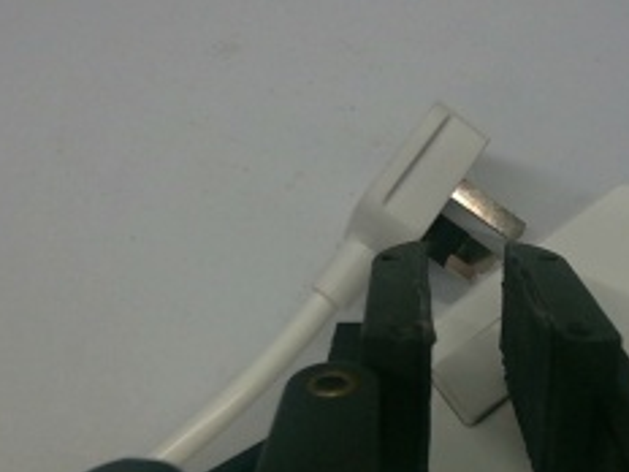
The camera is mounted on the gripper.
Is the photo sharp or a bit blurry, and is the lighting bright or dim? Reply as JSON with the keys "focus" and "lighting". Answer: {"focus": "a bit blurry", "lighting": "dim"}
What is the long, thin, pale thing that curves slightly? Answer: A white cable
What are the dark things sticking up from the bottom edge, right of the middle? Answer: They are the dark fingers of the gripper.
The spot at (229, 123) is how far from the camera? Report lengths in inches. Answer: 8.0
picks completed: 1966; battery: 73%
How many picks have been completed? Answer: 1966 picks have been completed.
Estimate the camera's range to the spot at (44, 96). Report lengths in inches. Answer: 9.4
